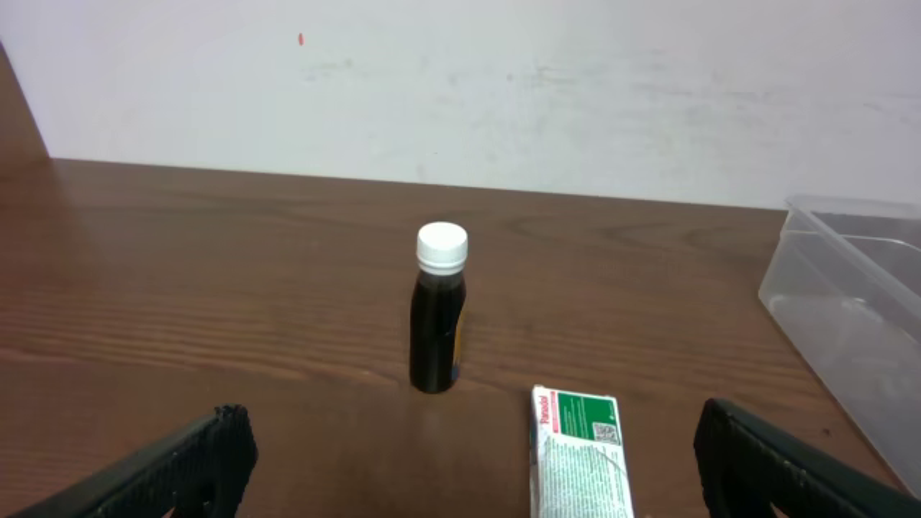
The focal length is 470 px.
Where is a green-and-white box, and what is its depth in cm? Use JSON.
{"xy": [579, 449], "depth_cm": 25.0}
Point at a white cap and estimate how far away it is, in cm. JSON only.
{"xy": [442, 248], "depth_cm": 26.8}
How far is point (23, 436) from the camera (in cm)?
27.3
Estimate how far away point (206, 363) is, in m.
0.330
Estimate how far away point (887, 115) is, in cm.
55.3
